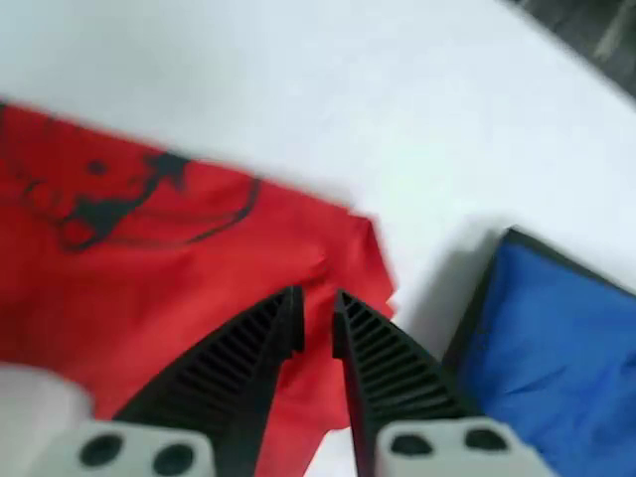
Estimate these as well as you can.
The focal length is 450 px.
[INFO] the point at x=24, y=135 z distance from camera: 9 inches
[INFO] the point at x=65, y=309 camera depth: 9 inches
[INFO] depth to the point at x=217, y=197: 10 inches
[INFO] range to the point at x=85, y=350: 9 inches
